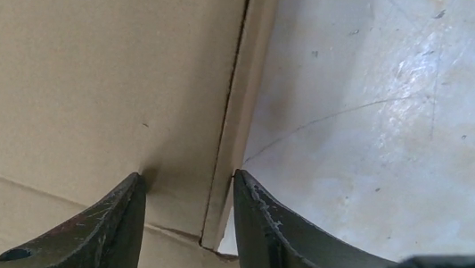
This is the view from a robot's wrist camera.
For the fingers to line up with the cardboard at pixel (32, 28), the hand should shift 0.066 meters left.
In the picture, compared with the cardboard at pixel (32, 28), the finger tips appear lower.
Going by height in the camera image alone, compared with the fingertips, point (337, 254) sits lower.
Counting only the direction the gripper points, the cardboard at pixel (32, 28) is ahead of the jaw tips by 0.055 meters.
